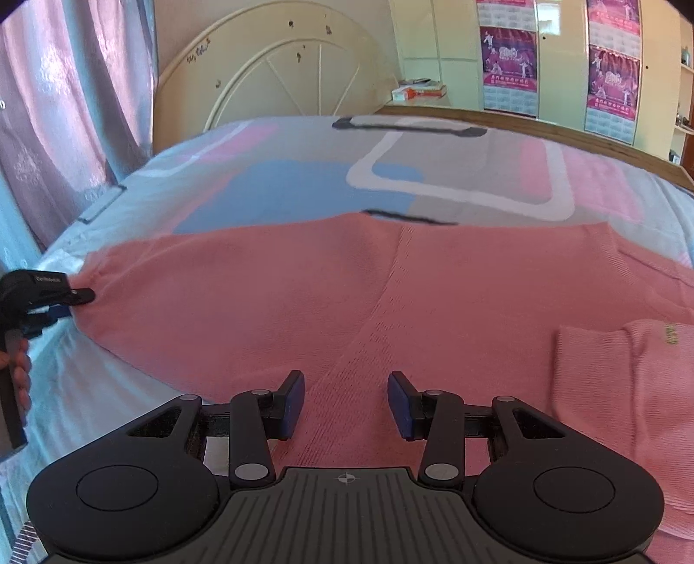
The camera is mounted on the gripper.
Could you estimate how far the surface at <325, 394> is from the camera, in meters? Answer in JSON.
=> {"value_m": 0.167}
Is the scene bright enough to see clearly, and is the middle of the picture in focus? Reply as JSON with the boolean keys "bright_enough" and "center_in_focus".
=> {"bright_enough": true, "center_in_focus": true}
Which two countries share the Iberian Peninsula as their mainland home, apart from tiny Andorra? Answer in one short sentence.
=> Spain and Portugal share the Iberian Peninsula.
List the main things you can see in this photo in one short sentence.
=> There is a pink garment on a bed with a patterned sheet, a cream headboard, a curtain, posters on a cupboard, and black grippers.
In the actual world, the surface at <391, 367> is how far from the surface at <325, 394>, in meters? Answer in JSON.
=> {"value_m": 0.038}
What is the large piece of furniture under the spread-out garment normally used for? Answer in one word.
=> Sleeping
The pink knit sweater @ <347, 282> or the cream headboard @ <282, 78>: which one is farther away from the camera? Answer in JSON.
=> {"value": "cream headboard"}
